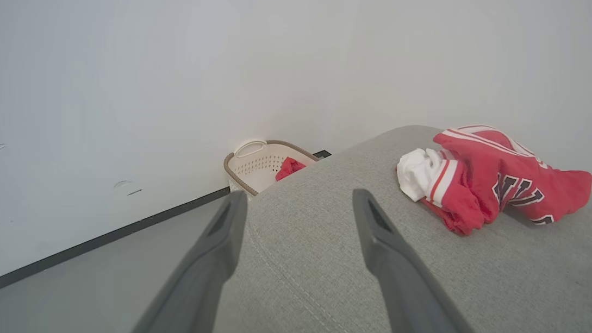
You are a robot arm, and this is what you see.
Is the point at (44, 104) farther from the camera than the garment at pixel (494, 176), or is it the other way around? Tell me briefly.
The point at (44, 104) is more distant.
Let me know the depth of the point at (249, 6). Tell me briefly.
It's 23.4 in away.
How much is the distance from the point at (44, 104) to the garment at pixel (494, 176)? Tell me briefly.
I get 26.6 in.
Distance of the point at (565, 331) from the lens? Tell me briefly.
Estimated at 8.0 in.
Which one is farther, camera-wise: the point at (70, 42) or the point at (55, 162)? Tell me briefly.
The point at (55, 162), by depth.
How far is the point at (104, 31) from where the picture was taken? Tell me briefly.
The point at (104, 31) sits about 17.7 in away.
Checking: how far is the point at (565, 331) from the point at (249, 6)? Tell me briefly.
Around 28.1 in, point to point.
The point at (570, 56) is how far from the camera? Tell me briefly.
About 18.9 in.
